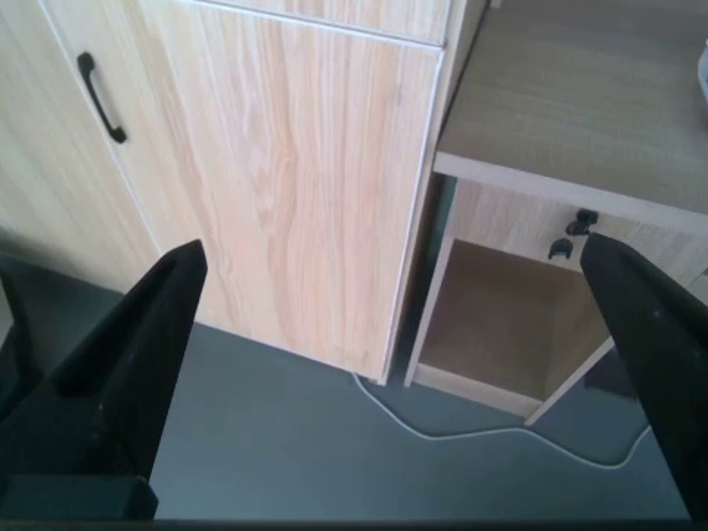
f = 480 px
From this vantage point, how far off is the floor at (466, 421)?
105.2 centimetres

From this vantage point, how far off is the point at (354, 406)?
105.5 centimetres

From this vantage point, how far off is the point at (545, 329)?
104.6 centimetres

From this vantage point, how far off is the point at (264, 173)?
61.7 centimetres

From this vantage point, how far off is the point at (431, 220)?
66.2 centimetres

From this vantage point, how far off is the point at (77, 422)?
7.7 centimetres

